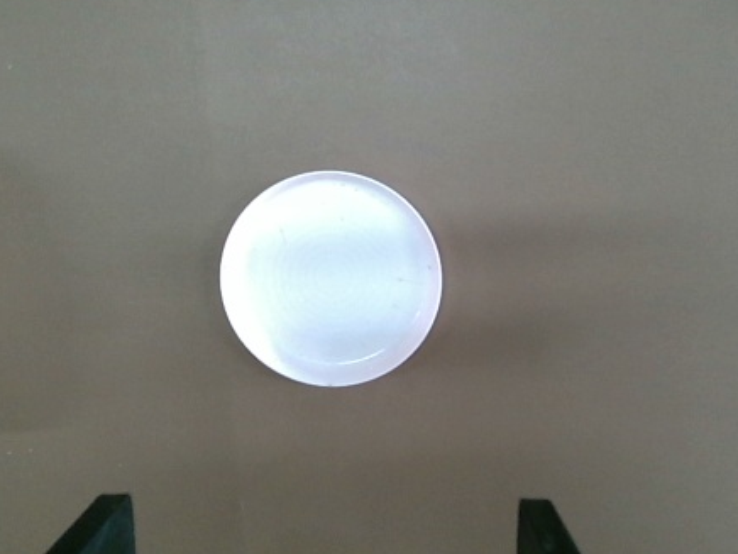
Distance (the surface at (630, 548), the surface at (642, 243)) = 0.296m.
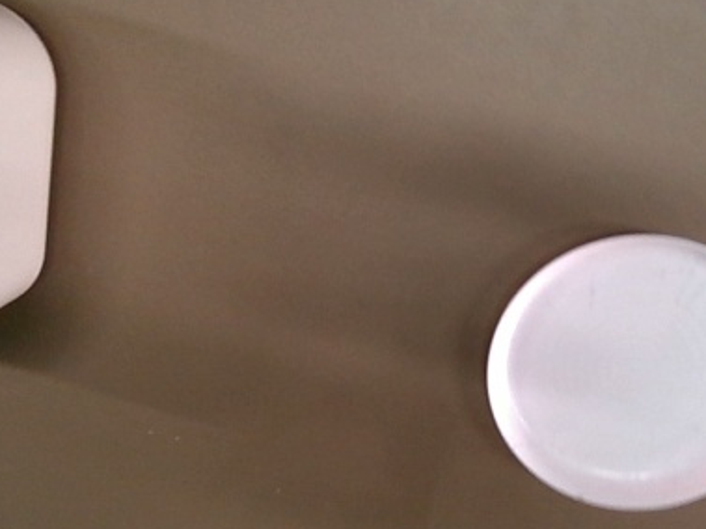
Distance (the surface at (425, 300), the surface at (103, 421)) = 0.265m.
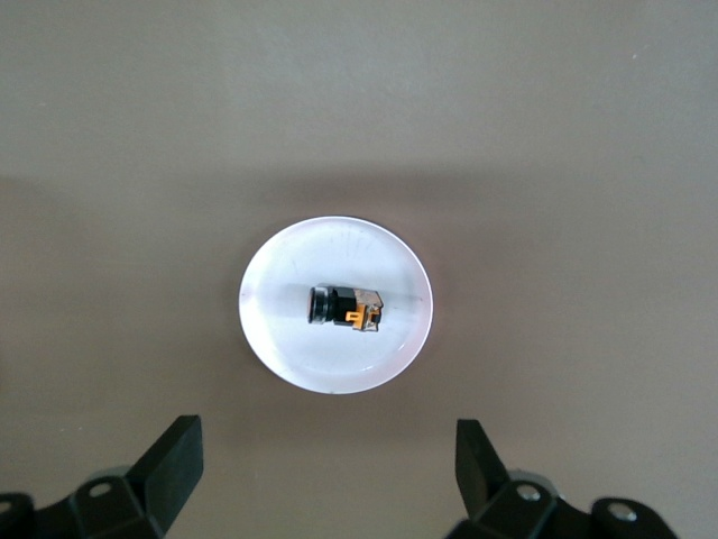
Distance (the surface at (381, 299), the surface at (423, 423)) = 0.158m.
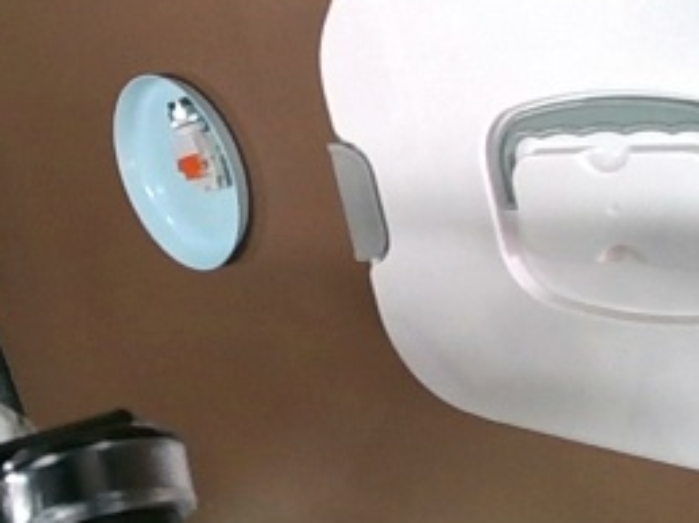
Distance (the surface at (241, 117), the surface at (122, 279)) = 0.338m.
